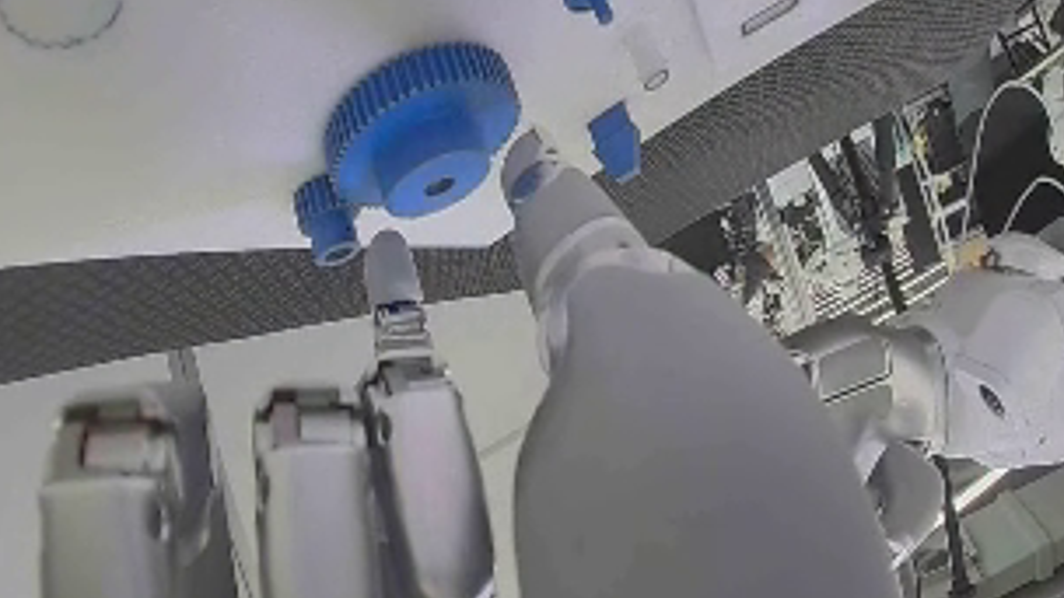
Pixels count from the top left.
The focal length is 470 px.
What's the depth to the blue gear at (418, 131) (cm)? 13
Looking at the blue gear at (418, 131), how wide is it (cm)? 6
